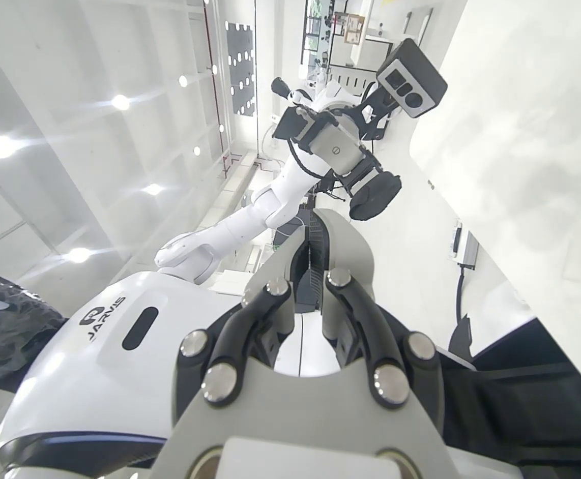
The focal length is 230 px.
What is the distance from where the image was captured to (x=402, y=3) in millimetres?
2533

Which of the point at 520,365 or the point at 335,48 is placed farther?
the point at 335,48

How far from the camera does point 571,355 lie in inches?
8.42

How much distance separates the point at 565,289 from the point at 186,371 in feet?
1.17

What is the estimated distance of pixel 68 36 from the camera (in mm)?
3654

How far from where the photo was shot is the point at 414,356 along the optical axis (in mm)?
67

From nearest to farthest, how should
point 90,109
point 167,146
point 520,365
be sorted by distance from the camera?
point 520,365, point 90,109, point 167,146

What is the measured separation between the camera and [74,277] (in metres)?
4.54

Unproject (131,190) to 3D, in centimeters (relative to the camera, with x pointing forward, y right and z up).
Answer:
(503.1, -333.7, 106.4)

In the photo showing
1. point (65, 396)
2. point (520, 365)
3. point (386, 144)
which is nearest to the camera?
point (65, 396)

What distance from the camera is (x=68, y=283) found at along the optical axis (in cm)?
450.4

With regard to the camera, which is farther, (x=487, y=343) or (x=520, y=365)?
(x=487, y=343)

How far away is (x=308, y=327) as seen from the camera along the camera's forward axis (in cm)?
44.2

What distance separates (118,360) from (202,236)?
0.30 meters

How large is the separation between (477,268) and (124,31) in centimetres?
665.1

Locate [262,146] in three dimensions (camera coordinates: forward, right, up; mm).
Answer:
(6947, -855, 2945)

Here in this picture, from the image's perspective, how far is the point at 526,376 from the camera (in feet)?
1.76

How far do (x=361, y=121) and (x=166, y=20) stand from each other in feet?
23.79

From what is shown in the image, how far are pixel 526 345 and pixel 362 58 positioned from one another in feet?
11.67

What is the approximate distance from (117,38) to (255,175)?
13.328 feet

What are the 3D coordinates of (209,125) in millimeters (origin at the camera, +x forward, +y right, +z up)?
(6732, -2387, 3452)

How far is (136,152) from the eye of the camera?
4959 mm

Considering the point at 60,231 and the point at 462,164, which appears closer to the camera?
the point at 462,164
